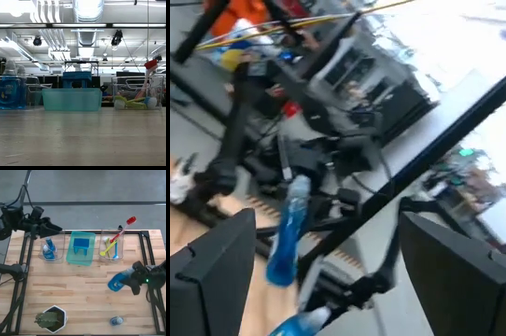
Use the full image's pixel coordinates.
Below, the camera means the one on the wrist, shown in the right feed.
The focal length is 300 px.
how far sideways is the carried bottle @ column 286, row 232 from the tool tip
Left 4.0 cm
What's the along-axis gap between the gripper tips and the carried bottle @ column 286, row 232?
32.8 cm
